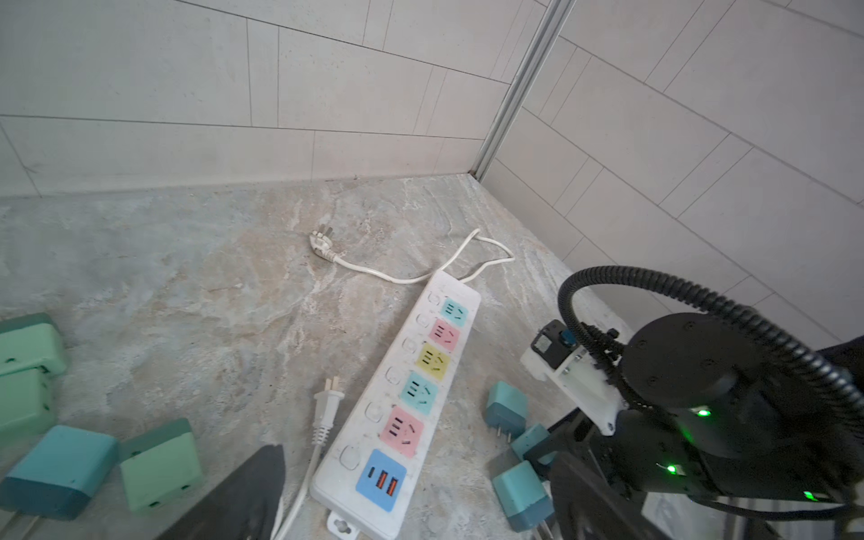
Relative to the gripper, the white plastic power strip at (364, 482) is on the left.
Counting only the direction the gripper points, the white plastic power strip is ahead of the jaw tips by 0.09 m.
